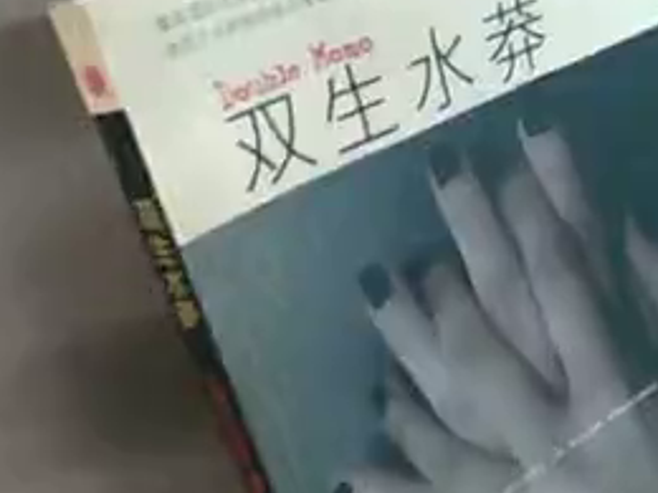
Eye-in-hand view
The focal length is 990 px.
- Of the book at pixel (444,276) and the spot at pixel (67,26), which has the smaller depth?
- the spot at pixel (67,26)
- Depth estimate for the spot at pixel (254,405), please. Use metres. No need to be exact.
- 0.21 metres
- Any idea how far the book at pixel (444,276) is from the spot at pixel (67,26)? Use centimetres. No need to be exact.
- 10 centimetres
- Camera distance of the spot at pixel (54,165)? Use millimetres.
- 226 millimetres
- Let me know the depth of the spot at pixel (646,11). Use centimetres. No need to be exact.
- 25 centimetres
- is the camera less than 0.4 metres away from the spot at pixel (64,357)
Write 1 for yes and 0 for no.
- 1
